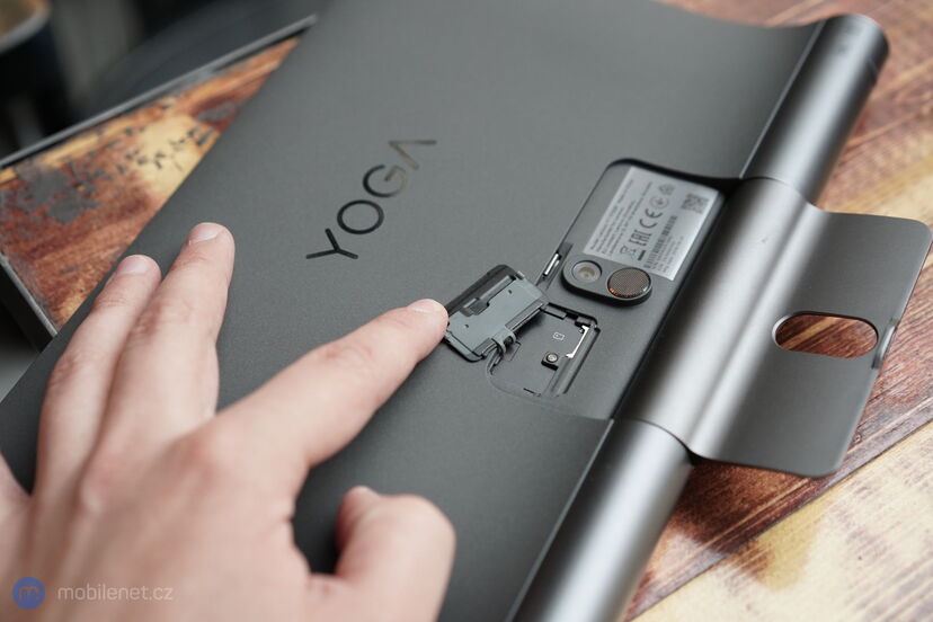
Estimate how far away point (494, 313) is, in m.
0.379
